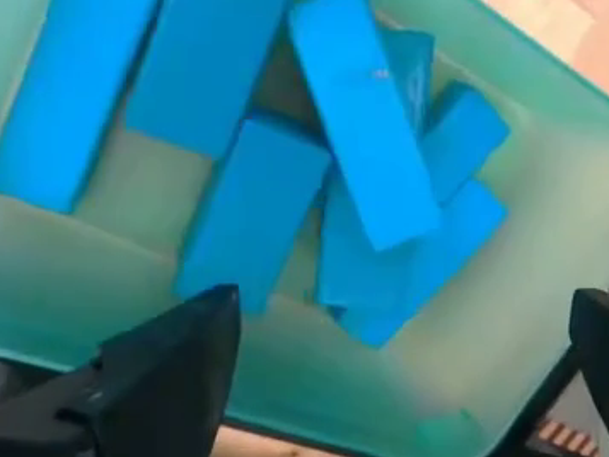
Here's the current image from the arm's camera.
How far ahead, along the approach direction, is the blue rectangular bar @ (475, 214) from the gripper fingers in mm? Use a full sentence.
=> Projected onto the approach axis, the distance from the fingertips to the blue rectangular bar @ (475, 214) comes to 94 millimeters.
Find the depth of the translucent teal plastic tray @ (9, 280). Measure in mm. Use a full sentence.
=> Looking through the camera, the translucent teal plastic tray is about 151 millimeters away.
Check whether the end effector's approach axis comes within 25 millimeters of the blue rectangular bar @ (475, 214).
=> no
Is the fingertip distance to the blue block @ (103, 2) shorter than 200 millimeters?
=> yes
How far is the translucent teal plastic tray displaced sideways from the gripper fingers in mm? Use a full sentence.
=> For the fingers to line up with the translucent teal plastic tray, the hand should shift 105 millimeters to the left.
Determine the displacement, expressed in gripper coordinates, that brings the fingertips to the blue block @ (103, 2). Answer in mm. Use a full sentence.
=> The hand-frame displacement from the fingertips to the blue block @ (103, 2) is 77 millimeters to the left, 60 millimeters up and 61 millimeters forward.
